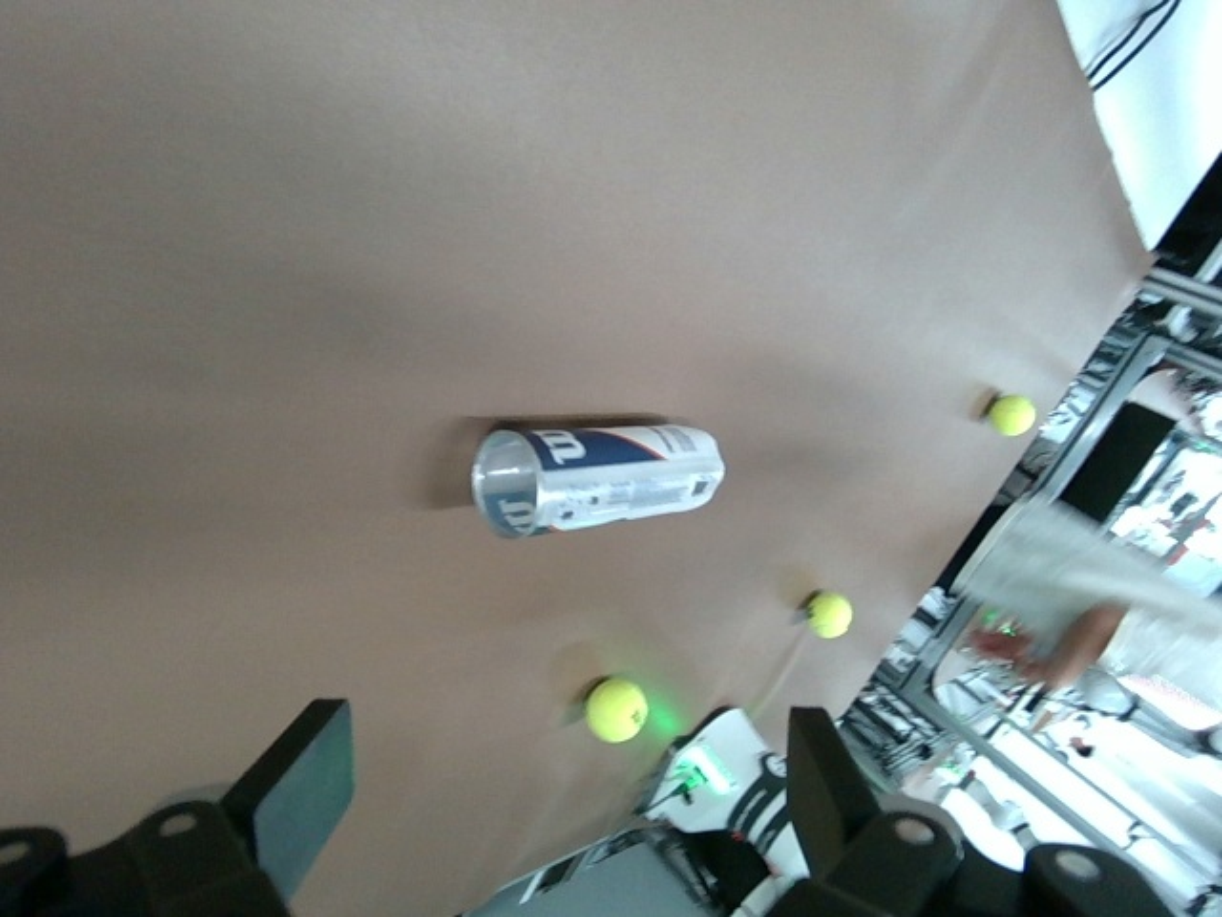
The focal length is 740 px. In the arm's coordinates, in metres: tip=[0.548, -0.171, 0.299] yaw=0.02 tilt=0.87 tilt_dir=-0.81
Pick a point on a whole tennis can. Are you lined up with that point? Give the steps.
Whole tennis can: at (541, 482)
Spot straight below the gripper: (188, 285)
Error right in the image ~ 0.144 m
Error up in the image ~ -0.162 m
Image right, in the arm's axes = (cos(yaw), sin(yaw)) = (cos(0.02), sin(0.02)) = (1.000, 0.020)
Image up, in the arm's axes = (-sin(yaw), cos(yaw)) = (-0.020, 1.000)
Move = error right * image right + error up * image up = 0.144 * (1.000, 0.020) + (-0.162) * (-0.020, 1.000) = (0.147, -0.159) m
Target = tip + move = (0.548, -0.171) + (0.147, -0.159) = (0.695, -0.330) m
Distance to move = sqrt(0.147**2 + (-0.159)**2) = 0.217 m
Lined up (within 0.02 m)? 0.217 >= 0.02, so no
